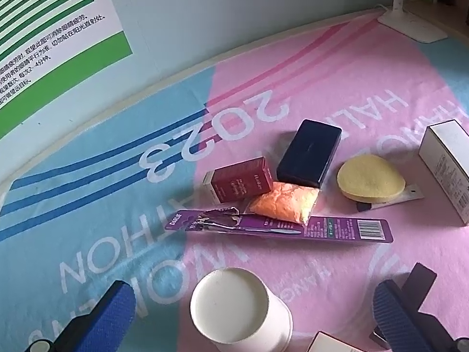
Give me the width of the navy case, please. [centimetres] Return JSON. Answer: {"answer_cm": 5.2}
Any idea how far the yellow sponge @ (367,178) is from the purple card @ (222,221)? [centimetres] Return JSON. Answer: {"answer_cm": 15.9}
